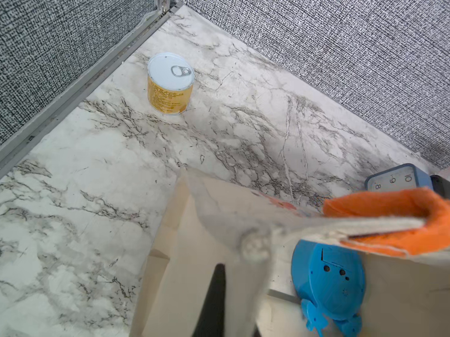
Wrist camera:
width (the pale round lid at (171, 72)) = 2.9 inches
distance camera to the pale round lid at (171, 72) = 12.8 inches
